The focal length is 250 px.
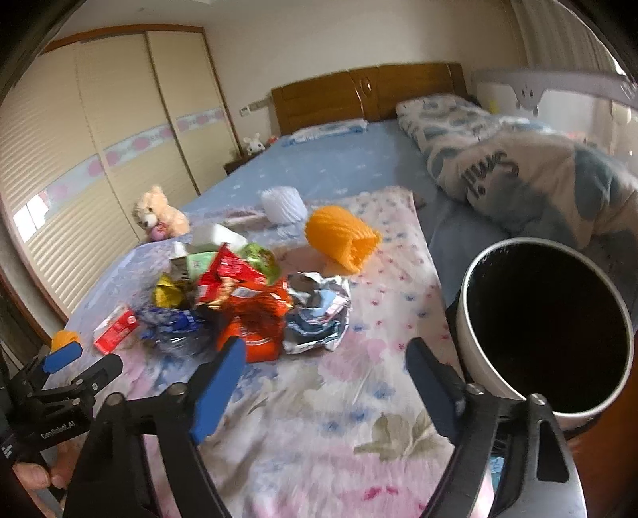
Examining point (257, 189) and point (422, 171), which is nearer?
point (422, 171)

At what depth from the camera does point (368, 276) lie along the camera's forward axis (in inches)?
10.17

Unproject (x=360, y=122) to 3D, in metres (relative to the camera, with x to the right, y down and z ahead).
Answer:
(0.294, -1.242, 1.732)

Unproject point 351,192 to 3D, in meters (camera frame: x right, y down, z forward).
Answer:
(0.078, -0.233, 0.677)

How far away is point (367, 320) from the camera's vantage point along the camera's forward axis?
0.211 m

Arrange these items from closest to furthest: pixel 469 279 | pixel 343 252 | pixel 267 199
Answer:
pixel 469 279 < pixel 343 252 < pixel 267 199

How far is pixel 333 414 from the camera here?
0.151 m

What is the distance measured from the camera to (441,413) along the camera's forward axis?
0.222ft

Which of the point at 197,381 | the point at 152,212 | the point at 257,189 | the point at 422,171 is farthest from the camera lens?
the point at 257,189

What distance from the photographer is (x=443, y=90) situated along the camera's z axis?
1473 mm

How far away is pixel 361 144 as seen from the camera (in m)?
1.217

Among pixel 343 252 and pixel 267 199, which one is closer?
pixel 343 252

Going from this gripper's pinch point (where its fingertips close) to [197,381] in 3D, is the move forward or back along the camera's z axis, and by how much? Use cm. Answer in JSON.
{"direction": "back", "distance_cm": 5.6}

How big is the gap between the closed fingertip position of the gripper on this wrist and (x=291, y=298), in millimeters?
75

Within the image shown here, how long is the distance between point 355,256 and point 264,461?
210 millimetres

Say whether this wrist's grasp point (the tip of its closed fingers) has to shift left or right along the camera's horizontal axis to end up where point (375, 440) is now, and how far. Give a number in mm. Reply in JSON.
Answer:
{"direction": "right", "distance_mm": 31}

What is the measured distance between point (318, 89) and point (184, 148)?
1.295m

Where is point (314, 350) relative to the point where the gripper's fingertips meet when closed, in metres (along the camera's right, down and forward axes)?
(-0.010, 0.028, 0.072)

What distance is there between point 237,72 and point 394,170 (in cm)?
230.9

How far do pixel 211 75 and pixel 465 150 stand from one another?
2.738 meters

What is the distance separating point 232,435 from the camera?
149 millimetres

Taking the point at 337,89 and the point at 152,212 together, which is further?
the point at 337,89

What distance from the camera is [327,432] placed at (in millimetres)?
141

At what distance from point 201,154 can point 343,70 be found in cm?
150.0

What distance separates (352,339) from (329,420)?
0.072 meters

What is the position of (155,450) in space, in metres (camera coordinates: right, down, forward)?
(-0.152, 0.159, 0.137)

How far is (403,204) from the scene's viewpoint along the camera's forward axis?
386mm
